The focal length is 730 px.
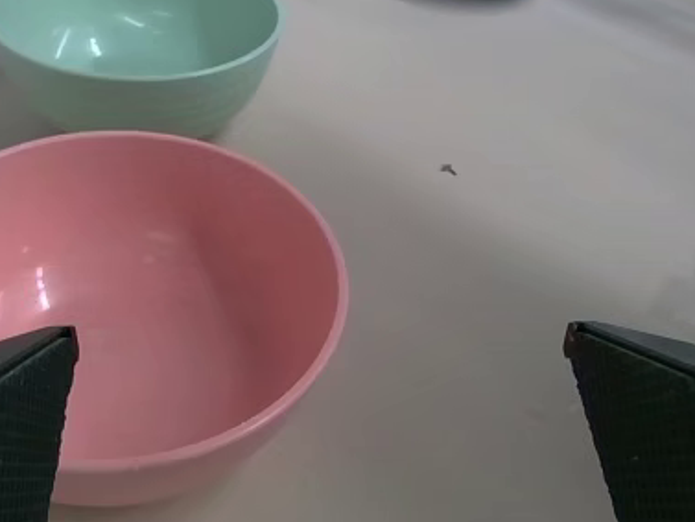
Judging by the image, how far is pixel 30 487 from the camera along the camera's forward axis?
7.9 cm

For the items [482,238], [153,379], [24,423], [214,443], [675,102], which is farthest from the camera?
[675,102]

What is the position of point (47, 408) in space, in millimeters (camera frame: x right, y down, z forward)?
(-37, 18, 86)

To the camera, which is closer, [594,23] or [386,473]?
[386,473]

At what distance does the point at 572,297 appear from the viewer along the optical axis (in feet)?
0.97

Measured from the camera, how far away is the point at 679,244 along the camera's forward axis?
1.093 ft

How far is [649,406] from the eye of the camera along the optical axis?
0.09 m

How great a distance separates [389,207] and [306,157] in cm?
4.6

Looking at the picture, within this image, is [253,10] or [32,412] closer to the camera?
[32,412]

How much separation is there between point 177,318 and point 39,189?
63mm

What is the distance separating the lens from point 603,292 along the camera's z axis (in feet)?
0.99

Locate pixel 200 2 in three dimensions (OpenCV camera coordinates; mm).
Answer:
(-72, -126, 352)

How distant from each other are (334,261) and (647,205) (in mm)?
199

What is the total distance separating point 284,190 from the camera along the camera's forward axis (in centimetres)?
23.1

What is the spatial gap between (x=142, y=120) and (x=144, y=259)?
6.6 centimetres

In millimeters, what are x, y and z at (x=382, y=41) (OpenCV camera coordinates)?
(19, -128, 434)

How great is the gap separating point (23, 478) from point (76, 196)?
0.595ft

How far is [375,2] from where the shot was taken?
0.48 metres

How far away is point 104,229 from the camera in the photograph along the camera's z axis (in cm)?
24.8

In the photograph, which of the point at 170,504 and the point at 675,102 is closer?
the point at 170,504

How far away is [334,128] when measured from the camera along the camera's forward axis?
13.91 inches

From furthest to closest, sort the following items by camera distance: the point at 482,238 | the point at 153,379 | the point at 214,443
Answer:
1. the point at 482,238
2. the point at 153,379
3. the point at 214,443

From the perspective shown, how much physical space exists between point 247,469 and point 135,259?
0.09 m
